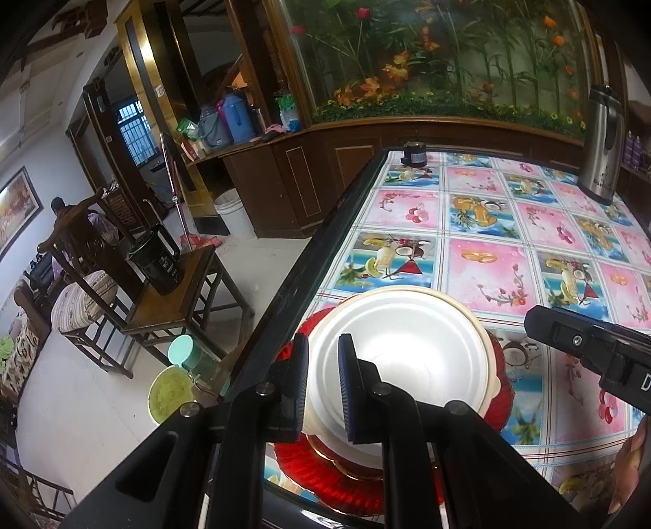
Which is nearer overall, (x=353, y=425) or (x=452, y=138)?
(x=353, y=425)

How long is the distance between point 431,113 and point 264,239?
1.423m

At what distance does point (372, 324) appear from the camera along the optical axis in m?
0.193

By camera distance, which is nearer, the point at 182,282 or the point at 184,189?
the point at 182,282

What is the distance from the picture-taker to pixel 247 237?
1915mm

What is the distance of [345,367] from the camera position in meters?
0.094

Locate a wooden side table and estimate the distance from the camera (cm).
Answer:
(175, 293), 84.1 cm

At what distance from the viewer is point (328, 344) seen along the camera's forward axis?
7.27 inches

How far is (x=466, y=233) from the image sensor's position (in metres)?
0.334

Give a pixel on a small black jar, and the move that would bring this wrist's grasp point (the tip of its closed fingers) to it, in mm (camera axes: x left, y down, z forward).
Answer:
(413,153), offset (-213, -321, 380)

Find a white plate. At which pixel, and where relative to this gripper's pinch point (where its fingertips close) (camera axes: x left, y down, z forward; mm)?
[407, 354], offset (-66, 26, 48)

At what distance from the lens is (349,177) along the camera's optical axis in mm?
1434

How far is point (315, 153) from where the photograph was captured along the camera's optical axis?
1.379m

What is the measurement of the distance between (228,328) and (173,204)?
2.963m

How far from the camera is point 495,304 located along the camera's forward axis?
23.9 centimetres

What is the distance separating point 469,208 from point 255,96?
1.439 m

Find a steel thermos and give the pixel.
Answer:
(602, 147)

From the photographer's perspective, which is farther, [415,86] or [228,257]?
[228,257]

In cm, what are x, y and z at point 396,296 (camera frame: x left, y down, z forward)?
(-6.0, 1.7, 19.5)

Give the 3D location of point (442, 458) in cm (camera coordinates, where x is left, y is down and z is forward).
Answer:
(-3.7, 5.6, 5.5)

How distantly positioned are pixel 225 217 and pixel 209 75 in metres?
1.258
